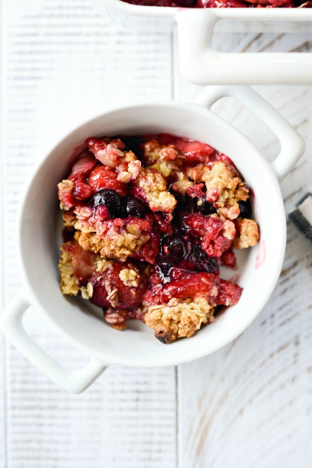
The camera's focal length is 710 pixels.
Distance (the strawberry piece @ (117,287), the bowl handle @ (268,118)): 10.6 cm
Distance (the raspberry @ (211,232), the fruit dessert in bowl @ (154,230)): 2.7 cm
width of the strawberry piece @ (117,287) in scene: 2.3 cm
gripper opening for the fruit dessert in bowl @ (154,230): 9.5 cm
the raspberry @ (211,232) span: 2.5 cm
the bowl handle @ (268,118) measured length: 5.3 cm
